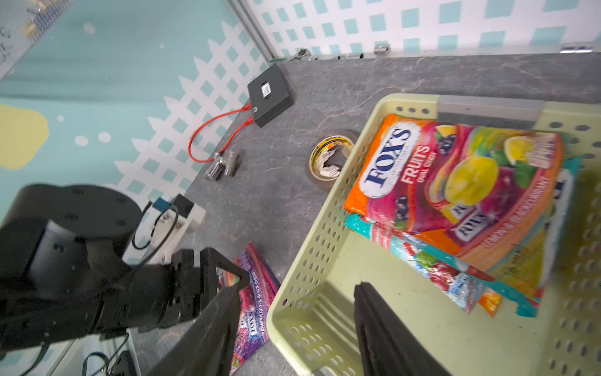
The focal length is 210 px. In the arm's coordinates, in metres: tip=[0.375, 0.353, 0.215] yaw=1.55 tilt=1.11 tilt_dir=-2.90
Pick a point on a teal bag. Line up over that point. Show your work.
Teal bag: at (449, 259)
Going straight down, the gripper lands at: (378, 321)
Offset right in the picture: about 0.079 m
Offset up in the picture: about 0.040 m
Picture right, in the arm's axes = (cos(yaw), sin(yaw)) = (cos(1.55), sin(1.55)) = (0.021, 1.000)
Picture up, in the arm's axes = (-sin(yaw), cos(yaw)) = (-1.000, 0.021)
Move = offset right * picture right + offset up * picture up = 0.079 * (0.021, 1.000) + 0.040 * (-1.000, 0.021) = (-0.038, 0.080) m
New position = tip + move = (0.375, 0.353) + (-0.038, 0.080) = (0.337, 0.433) m
Length of the move = sqrt((-0.038)^2 + 0.080^2) = 0.089 m
Lined up before the move (within 0.02 m)? 0.089 >= 0.02, so no
